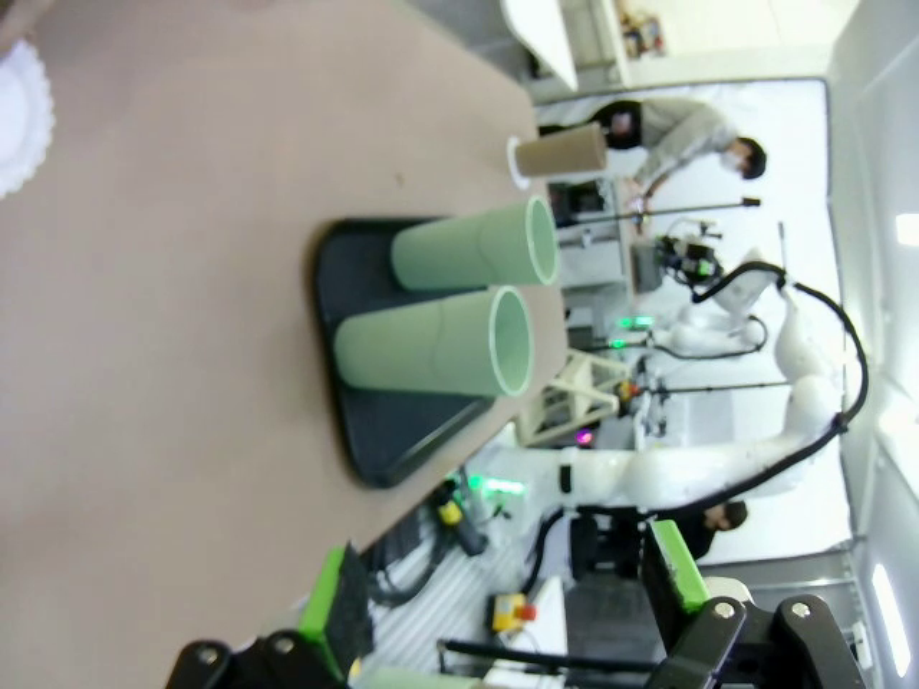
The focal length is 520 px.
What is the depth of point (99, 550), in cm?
24.6
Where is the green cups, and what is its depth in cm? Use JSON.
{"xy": [438, 346], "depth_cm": 40.1}
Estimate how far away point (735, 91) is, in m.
2.772
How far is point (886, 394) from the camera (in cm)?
342.7
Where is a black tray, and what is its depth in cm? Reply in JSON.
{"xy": [375, 431], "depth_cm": 50.5}
